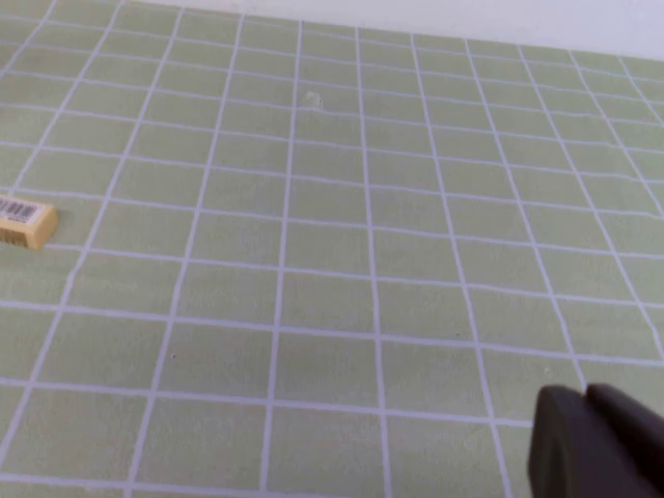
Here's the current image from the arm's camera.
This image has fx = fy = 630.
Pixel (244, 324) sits 12.0 in from the camera.
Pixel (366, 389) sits 11.3 in from the camera.
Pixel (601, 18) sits 22.7 in from the camera.
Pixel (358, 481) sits 10.1 in from the camera.
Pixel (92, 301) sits 11.8 in from the camera.
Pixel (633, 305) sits 14.0 in from the camera.
